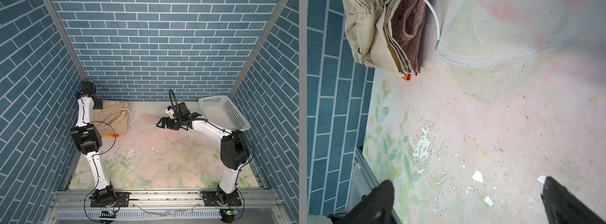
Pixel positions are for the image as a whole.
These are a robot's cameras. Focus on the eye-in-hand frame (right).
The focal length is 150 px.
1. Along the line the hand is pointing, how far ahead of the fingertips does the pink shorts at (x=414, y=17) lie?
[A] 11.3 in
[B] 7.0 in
A
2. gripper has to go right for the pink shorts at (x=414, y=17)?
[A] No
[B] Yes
A
